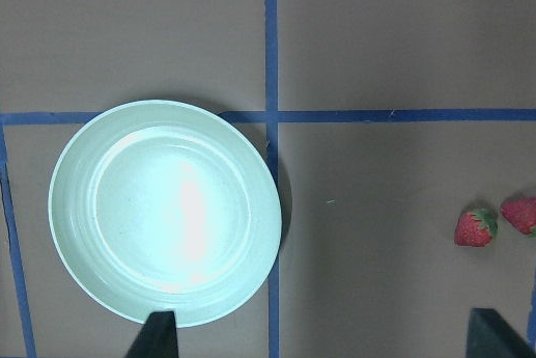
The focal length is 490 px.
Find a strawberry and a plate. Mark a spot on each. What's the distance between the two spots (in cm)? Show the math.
Strawberry: pixel (477, 224), depth ~ 39.2 cm
Plate: pixel (164, 205), depth ~ 42.1 cm
Gap across the image ~ 26.1 cm
Depth gap = 42.1 - 39.2 = 2.9 cm
Total distance = sqrt(gap across the image**2 + depth gap**2) = sqrt(26.1**2 + 2.9**2) = 26.3 cm
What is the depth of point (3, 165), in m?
0.424
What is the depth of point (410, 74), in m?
0.391
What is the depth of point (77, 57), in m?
0.398
